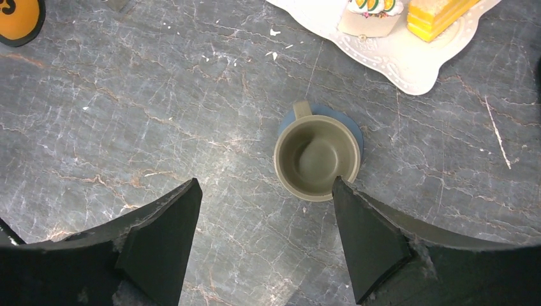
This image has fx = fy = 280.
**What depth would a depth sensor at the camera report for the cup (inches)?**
roughly 10.5 inches

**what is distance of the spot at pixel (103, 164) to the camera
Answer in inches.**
roughly 11.9 inches

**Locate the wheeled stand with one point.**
There isn't a wheeled stand in this view.

